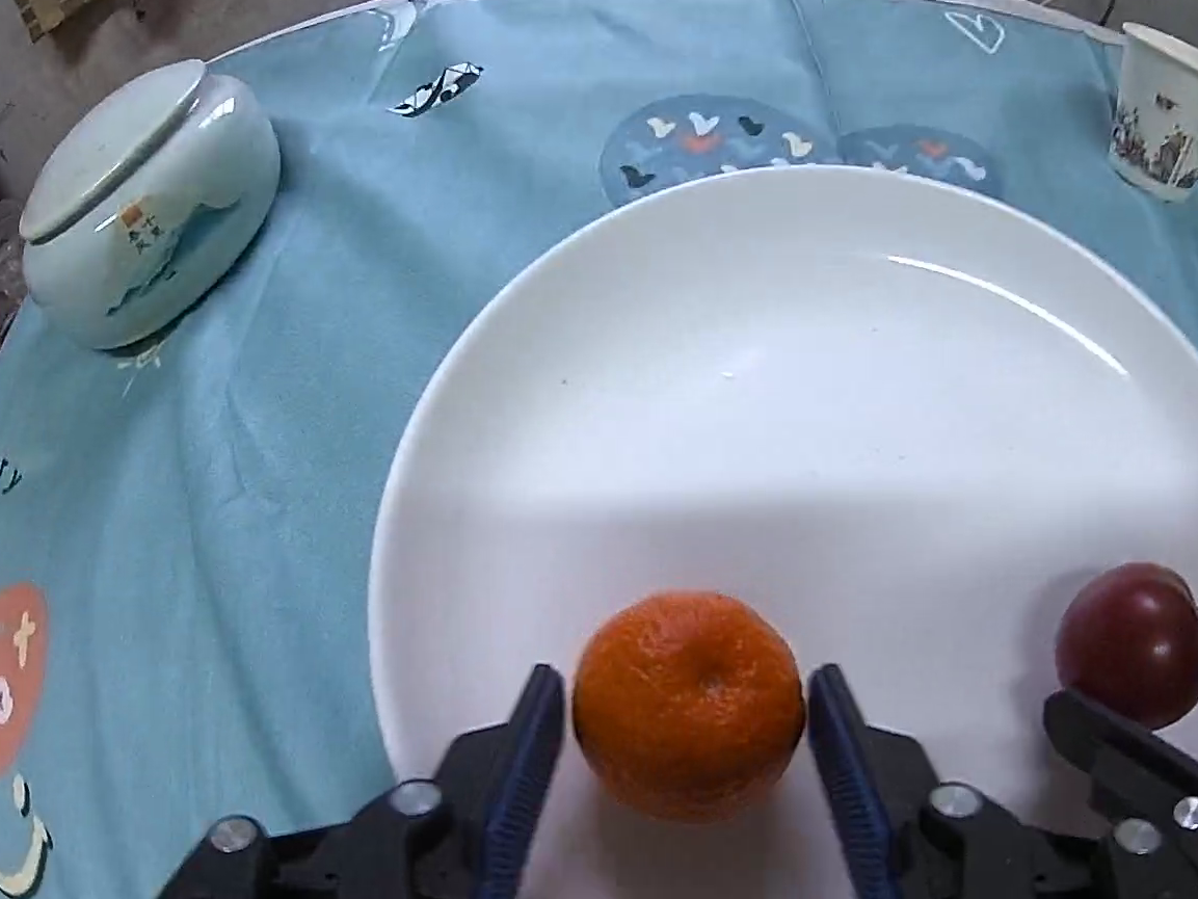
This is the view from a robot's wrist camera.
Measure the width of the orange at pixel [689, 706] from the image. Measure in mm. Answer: Just about 42 mm.
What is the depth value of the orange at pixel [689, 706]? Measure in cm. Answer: Depth: 10.5 cm.
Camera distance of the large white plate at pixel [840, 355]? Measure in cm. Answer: Around 18.2 cm.
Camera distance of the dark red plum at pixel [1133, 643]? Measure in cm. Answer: 11.0 cm or so.
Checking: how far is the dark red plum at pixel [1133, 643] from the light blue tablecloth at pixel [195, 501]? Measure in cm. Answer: Somewhere around 26.2 cm.
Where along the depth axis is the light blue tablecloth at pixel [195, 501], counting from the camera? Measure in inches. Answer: It's roughly 6.4 in from the lens.
